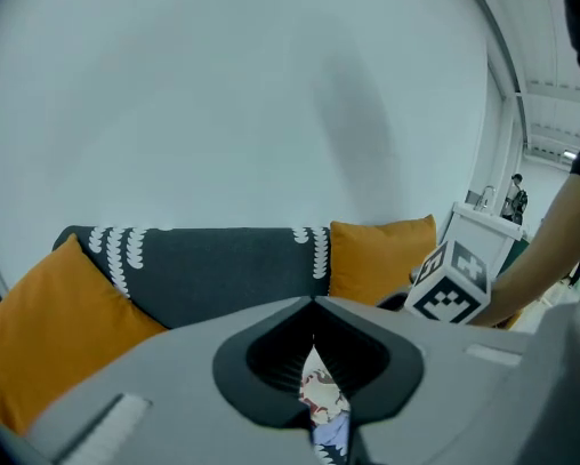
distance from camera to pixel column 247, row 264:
19in
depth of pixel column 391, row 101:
18in
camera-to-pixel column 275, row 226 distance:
21in
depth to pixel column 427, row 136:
23in
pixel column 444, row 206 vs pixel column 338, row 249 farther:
pixel column 444, row 206
